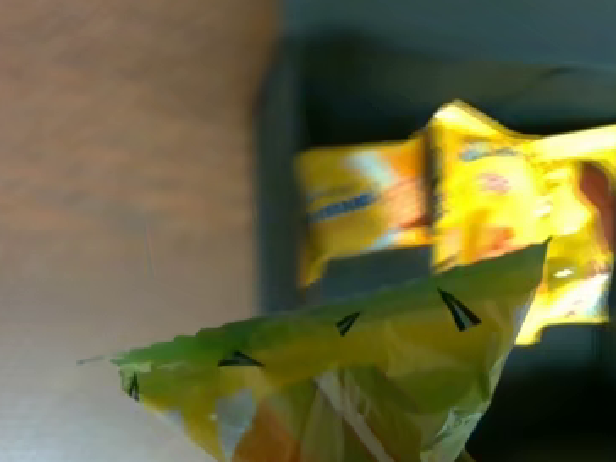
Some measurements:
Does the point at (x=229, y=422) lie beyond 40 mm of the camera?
Yes.
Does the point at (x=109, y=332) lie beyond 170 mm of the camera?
Yes.
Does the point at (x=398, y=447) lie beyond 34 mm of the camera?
Yes.
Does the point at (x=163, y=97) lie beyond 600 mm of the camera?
No.
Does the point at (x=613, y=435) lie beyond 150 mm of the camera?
Yes.
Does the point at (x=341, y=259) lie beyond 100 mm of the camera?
Yes.
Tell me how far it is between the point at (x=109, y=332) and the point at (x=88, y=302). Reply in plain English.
Straight-line distance, the point at (x=109, y=332) to the point at (x=88, y=302): 16 mm.
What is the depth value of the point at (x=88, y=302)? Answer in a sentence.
Along the camera's viewing axis, the point at (x=88, y=302) is 253 mm out.
